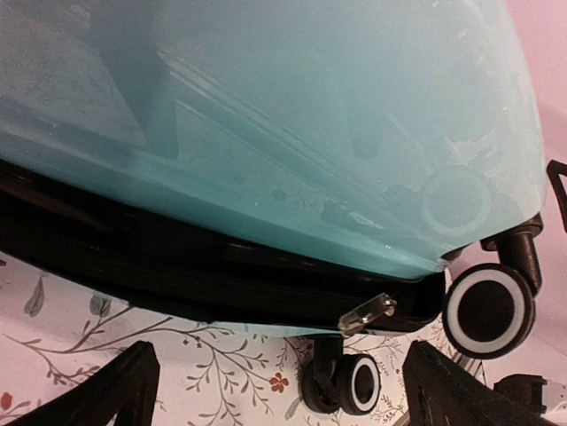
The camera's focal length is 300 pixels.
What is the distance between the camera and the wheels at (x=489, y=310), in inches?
Depth: 5.1 in.
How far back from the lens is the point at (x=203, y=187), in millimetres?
Roughly 78 mm from the viewpoint.
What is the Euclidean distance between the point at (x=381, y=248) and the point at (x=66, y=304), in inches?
About 7.2 in, straight-line.
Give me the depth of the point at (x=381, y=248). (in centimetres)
About 12.5 cm.
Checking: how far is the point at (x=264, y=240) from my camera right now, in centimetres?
10.3 cm.
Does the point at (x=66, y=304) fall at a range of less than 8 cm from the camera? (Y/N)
N
